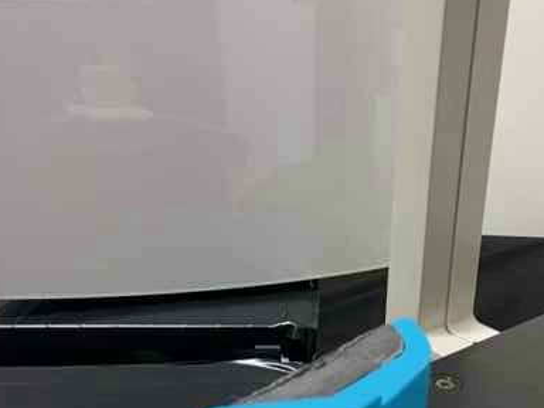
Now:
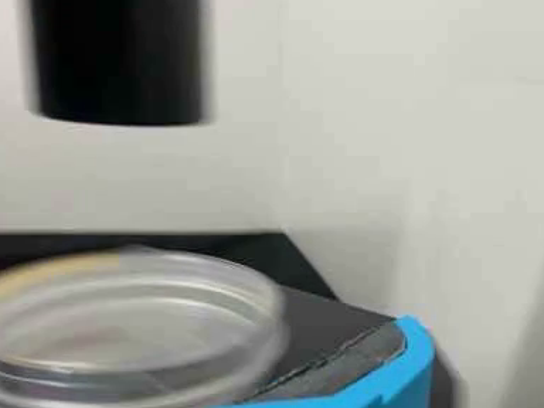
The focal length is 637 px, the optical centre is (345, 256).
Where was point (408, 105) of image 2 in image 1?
out of view
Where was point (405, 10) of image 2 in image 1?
out of view
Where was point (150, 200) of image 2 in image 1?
hidden
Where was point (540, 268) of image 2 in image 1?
out of view
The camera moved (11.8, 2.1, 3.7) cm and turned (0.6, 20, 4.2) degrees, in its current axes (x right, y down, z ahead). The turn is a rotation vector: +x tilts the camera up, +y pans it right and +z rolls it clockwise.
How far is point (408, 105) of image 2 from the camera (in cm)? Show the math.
Match in image 1: out of view, so can't triangulate
Estimated depth ≈ 51.2 cm
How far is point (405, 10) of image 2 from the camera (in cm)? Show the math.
Match in image 1: out of view, so can't triangulate
Estimated depth ≈ 51.3 cm
